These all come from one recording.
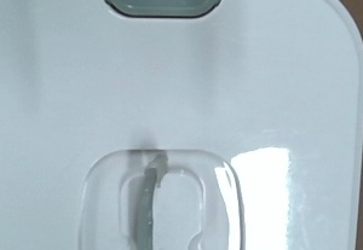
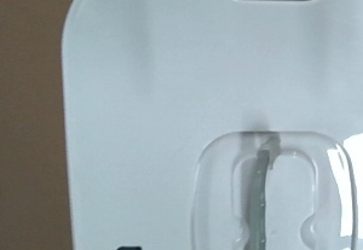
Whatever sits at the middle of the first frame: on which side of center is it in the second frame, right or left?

right

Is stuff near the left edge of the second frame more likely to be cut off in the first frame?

yes

